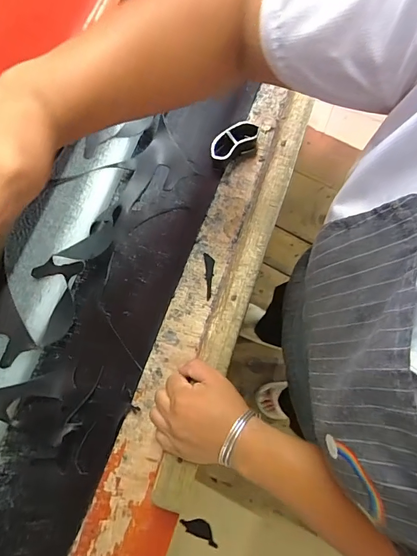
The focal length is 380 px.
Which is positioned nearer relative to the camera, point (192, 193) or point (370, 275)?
point (370, 275)

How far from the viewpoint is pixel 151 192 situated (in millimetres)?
558

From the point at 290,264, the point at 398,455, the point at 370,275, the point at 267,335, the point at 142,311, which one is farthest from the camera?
the point at 290,264

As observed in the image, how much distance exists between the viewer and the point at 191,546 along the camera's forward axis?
1.376 meters

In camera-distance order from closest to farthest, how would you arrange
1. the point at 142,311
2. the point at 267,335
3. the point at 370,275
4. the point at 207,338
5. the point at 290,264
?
the point at 370,275, the point at 207,338, the point at 142,311, the point at 267,335, the point at 290,264

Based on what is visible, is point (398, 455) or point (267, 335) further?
point (267, 335)

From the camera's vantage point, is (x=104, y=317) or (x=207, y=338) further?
(x=104, y=317)

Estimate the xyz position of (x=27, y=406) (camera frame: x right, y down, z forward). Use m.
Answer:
(-0.236, 0.167, 0.497)

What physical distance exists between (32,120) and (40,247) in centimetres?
26.7

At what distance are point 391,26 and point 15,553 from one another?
0.625 metres

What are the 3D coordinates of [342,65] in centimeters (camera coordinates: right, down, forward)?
(9.1, -14.4, 25.8)

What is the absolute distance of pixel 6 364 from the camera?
0.470m

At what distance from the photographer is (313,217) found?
146.3cm

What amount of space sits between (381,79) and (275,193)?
25.6cm

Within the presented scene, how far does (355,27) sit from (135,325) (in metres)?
0.399

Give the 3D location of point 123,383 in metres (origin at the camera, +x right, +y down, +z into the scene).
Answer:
(-0.107, 0.135, 0.484)

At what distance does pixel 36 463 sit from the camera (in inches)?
18.63

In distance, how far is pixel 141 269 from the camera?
534 mm

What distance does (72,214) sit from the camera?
1.698ft

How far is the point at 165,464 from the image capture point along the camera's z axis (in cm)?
43.1

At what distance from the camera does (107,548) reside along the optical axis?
0.442 m

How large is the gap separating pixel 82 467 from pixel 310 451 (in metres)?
0.277

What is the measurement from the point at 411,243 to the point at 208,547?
1.520 metres
